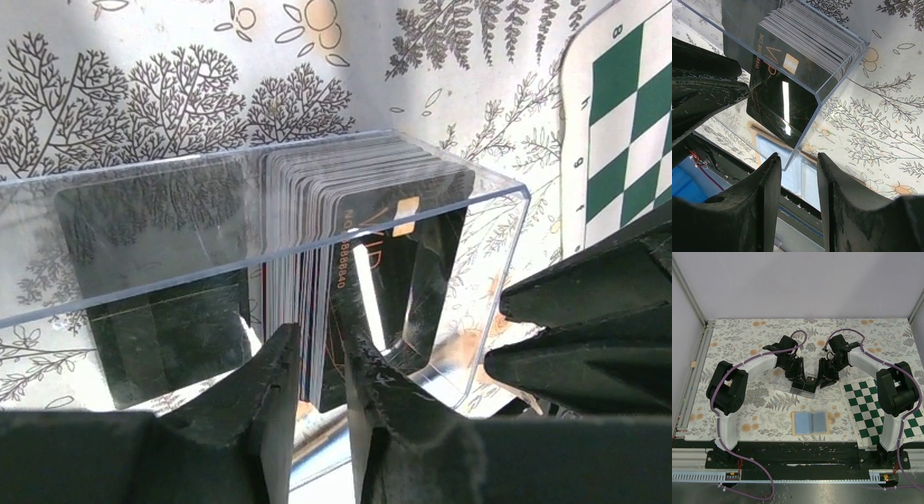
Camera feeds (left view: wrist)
Operator: Compute the distance from the fingertips to the credit cards near (x=377, y=223). Write numbers in words.
Robot: Four centimetres
